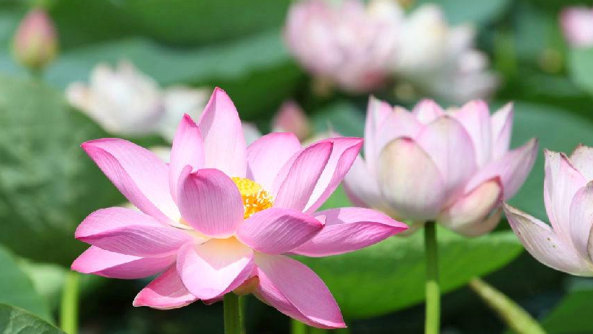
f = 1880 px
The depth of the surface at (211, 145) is one hundred thirty-eight centimetres.
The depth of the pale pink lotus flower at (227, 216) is one hundred twenty-six centimetres.
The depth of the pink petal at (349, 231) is one hundred twenty-eight centimetres.
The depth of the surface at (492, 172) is one hundred fifty-two centimetres.
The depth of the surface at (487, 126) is one hundred fifty-four centimetres.
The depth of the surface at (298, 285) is one hundred thirty centimetres.
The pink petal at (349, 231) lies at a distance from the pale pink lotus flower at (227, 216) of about nine centimetres.
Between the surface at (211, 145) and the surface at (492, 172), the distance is twenty-seven centimetres.
